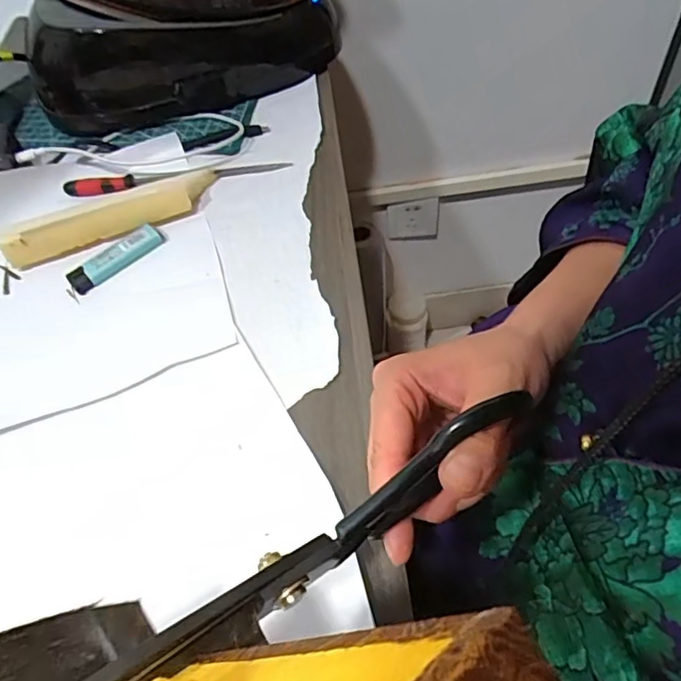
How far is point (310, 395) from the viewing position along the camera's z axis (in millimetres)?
377

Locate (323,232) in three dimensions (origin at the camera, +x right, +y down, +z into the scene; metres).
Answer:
(-0.014, -0.087, 0.462)

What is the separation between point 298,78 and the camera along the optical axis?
604 millimetres

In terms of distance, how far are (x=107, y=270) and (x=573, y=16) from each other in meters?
0.744

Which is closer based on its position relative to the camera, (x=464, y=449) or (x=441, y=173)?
(x=464, y=449)

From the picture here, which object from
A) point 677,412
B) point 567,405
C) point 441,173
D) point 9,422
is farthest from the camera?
point 441,173

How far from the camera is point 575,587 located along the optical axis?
30.1 cm

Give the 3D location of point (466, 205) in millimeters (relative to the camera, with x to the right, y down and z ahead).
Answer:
(235, -254, 1071)

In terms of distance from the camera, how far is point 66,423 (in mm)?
380

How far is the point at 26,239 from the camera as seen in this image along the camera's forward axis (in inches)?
17.80

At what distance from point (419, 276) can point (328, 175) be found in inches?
27.89

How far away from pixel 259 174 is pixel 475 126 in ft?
1.858

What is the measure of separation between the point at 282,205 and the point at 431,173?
58.5 centimetres

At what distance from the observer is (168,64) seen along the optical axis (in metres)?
0.596

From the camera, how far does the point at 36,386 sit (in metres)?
0.404

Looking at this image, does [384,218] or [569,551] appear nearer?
[569,551]

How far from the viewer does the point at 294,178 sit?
0.509 meters

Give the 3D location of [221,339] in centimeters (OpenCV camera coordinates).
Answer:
(-8.4, -0.1, 40.2)

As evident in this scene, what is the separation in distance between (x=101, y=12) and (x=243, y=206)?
22.7 cm

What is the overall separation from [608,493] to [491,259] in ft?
3.325

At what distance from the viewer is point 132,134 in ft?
1.904

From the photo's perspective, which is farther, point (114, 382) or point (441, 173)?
point (441, 173)

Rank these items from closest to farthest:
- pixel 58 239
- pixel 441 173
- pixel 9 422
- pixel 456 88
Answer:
pixel 9 422 < pixel 58 239 < pixel 456 88 < pixel 441 173
